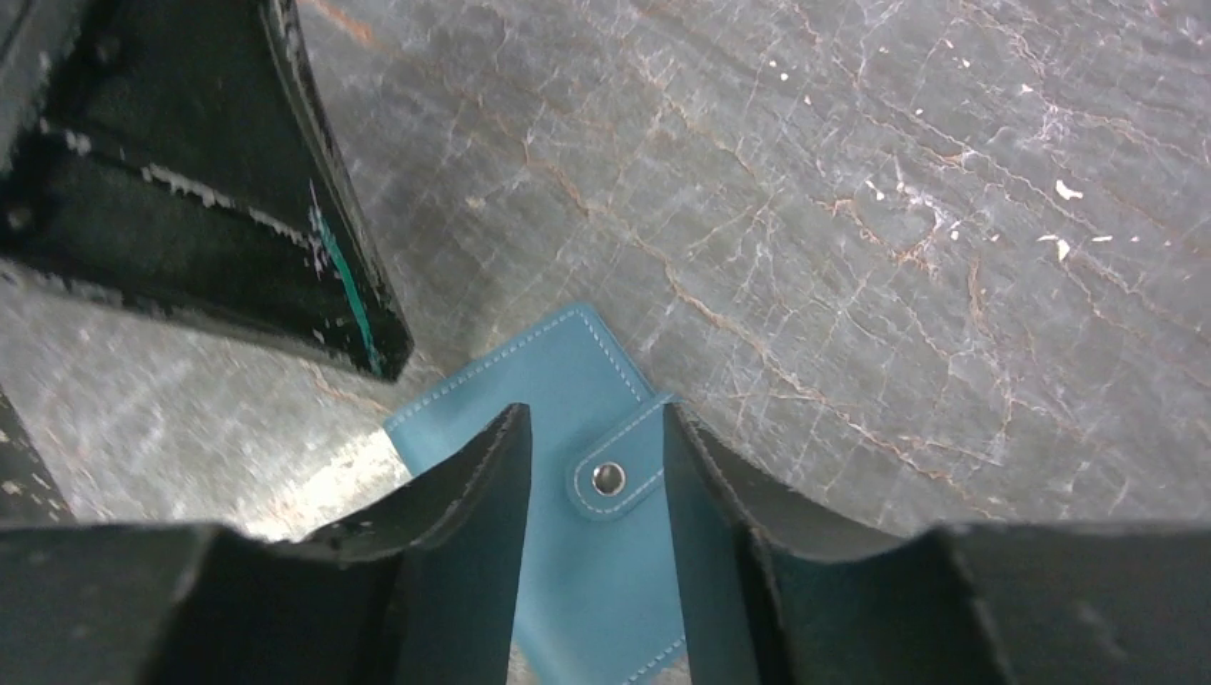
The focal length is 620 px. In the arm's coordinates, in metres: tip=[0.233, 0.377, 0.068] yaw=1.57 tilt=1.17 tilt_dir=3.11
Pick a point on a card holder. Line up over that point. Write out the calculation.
Card holder: pixel (599, 602)
Spot straight below the gripper: (589, 436)
Gap right in the picture ≈ 0.003 m
Gap up in the picture ≈ -0.047 m
Picture right, in the arm's axes = (cos(yaw), sin(yaw)) = (cos(1.57), sin(1.57)) = (0.001, 1.000)
Picture up, in the arm's axes = (-sin(yaw), cos(yaw)) = (-1.000, 0.001)
Move = gap right * picture right + gap up * picture up = 0.003 * (0.001, 1.000) + (-0.047) * (-1.000, 0.001) = (0.047, 0.003) m
Goal = tip + move = (0.233, 0.377) + (0.047, 0.003) = (0.280, 0.380) m
Length of the move = sqrt(0.047^2 + 0.003^2) = 0.047 m
Lined up already (within 0.02 m)? 0.047 >= 0.02, so no
